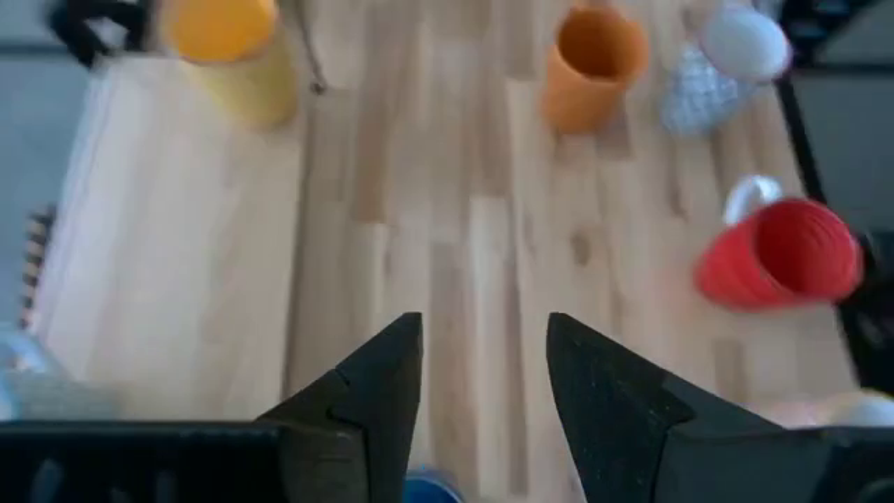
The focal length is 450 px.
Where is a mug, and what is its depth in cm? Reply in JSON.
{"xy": [784, 259], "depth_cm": 41.0}
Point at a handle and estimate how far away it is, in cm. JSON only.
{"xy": [759, 186], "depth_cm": 40.2}
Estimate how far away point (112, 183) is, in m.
0.399
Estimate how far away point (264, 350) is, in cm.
36.6
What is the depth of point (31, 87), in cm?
133.5
